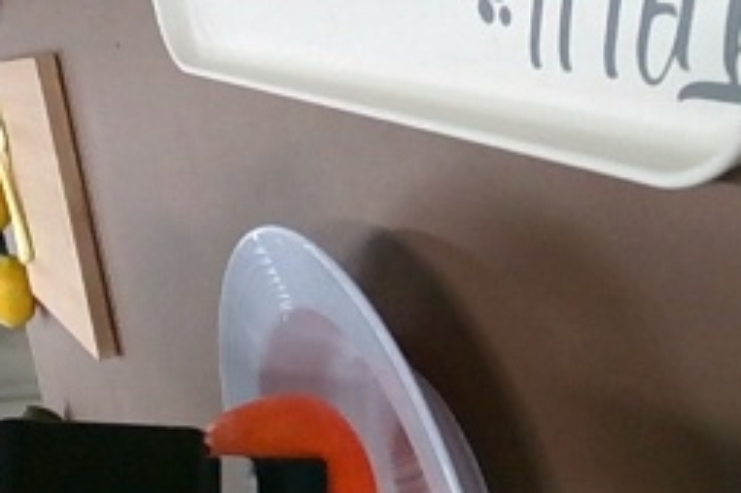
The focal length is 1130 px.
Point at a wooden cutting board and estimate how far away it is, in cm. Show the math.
Position in the image: (27, 86)
Edge pixels: (18, 61), (82, 345)
Size in pixels = √((82 - 18)² + (345 - 61)²) = 291 px
Real size ≈ 24.1 cm
Distance from the camera = focal length × real size / size in pixels = 1130 × 24.1 / 291 = 93.6 cm
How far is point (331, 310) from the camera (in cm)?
36.8
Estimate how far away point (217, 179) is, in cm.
54.5
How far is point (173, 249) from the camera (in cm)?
65.5
